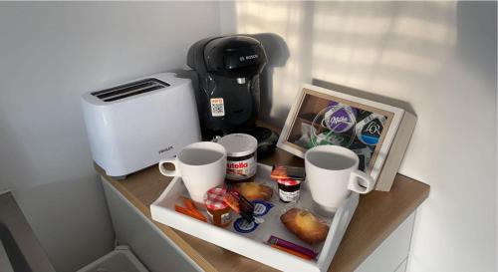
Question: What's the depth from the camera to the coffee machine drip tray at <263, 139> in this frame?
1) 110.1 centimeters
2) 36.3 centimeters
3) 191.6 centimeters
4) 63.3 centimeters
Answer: 1

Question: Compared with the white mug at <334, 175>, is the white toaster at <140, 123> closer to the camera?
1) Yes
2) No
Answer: 2

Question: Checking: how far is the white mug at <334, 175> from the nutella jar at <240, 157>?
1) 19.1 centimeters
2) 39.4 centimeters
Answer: 1

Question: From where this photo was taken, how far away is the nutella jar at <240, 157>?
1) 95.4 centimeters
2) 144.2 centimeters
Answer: 1

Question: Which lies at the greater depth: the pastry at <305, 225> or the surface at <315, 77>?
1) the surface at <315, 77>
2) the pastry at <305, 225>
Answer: 1

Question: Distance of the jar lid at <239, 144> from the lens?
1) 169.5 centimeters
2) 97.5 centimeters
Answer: 2

